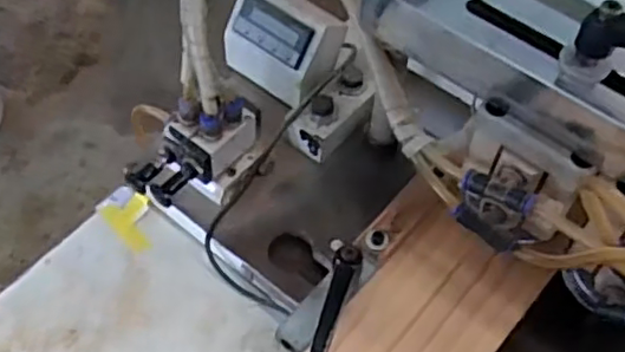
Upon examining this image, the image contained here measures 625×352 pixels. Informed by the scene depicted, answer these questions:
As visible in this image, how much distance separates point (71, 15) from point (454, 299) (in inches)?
60.88

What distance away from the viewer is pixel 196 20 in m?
0.50

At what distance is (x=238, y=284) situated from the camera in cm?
56.4

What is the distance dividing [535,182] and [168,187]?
261 millimetres

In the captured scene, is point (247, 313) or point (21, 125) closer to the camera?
point (247, 313)

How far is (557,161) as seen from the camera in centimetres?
43.6

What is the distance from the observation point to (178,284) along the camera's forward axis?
56.6 centimetres

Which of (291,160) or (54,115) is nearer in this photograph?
(291,160)

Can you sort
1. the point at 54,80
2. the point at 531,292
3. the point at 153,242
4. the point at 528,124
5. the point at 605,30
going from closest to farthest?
the point at 605,30 < the point at 528,124 < the point at 531,292 < the point at 153,242 < the point at 54,80

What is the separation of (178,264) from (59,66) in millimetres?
1321

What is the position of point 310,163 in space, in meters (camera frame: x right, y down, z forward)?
(-0.002, -0.010, 0.602)

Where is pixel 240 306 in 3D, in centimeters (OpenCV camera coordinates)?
(-5.6, 10.2, 55.4)

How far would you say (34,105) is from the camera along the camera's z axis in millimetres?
1682

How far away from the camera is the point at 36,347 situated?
1.740 feet

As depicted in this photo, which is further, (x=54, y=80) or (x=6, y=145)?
(x=54, y=80)

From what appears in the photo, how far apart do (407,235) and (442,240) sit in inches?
1.06

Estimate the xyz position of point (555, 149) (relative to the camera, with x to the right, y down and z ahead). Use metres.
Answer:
(0.145, -0.016, 0.438)

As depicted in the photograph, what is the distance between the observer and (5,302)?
54.9cm

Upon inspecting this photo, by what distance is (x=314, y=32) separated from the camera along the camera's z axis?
1.926 ft

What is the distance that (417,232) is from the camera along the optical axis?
0.55 m

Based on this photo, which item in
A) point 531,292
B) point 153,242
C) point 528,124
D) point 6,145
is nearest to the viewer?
point 528,124

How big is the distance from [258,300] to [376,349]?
4.19 inches

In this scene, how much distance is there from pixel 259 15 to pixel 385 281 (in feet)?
0.80
